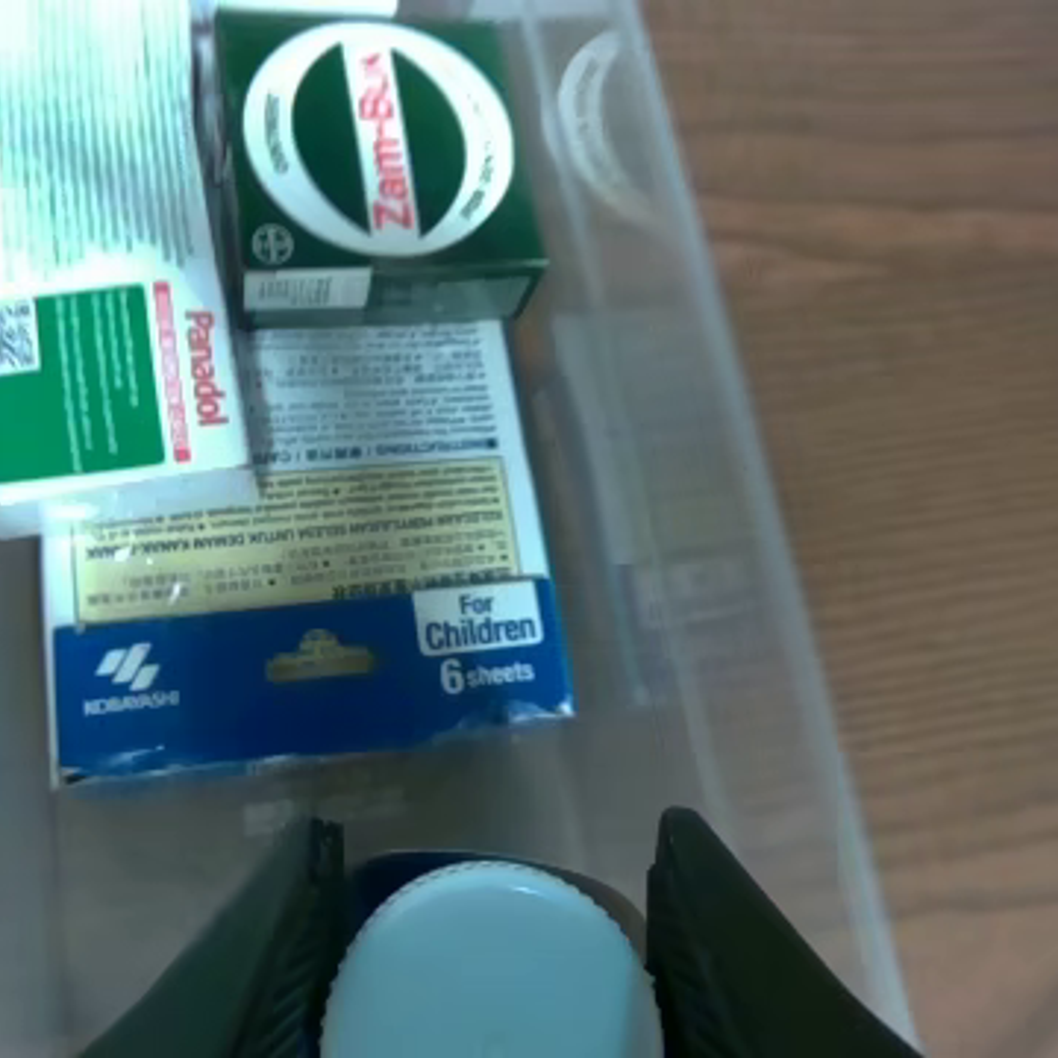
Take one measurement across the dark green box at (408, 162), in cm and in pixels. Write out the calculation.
Physical span ~ 5.9 cm
Opposite edges: (233, 172), (520, 157)
Apparent span = sqrt((520 - 233)**2 + (172 - 157)**2) = 287 px
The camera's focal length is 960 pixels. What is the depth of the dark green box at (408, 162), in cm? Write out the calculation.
Distance from the camera = focal length * physical span / apparent span = 960 * 5.9 / 287 = 19.7 cm
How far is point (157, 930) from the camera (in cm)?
19.5
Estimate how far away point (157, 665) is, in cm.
18.4
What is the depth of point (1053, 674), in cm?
25.0
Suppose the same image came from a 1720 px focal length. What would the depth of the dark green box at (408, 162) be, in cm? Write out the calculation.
Distance from the camera = focal length * physical span / apparent span = 1720 * 5.9 / 287 = 35.4 cm
